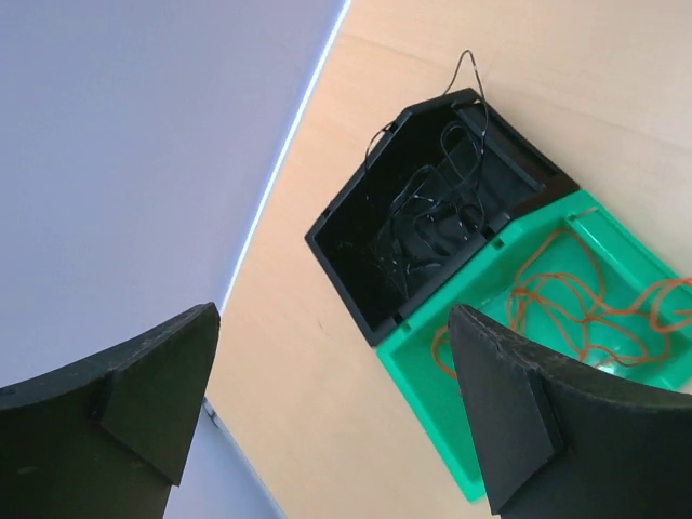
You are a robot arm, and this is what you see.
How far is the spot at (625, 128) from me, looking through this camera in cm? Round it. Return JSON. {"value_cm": 29}
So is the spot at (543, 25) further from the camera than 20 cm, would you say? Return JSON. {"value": true}
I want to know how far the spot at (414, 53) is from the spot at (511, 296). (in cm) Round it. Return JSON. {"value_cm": 25}
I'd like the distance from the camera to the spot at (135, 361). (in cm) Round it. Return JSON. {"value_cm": 9}
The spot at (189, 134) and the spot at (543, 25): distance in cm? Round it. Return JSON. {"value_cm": 34}
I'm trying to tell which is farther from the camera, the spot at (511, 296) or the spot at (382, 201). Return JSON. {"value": "spot at (382, 201)"}
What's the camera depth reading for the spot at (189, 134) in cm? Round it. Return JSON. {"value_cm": 43}
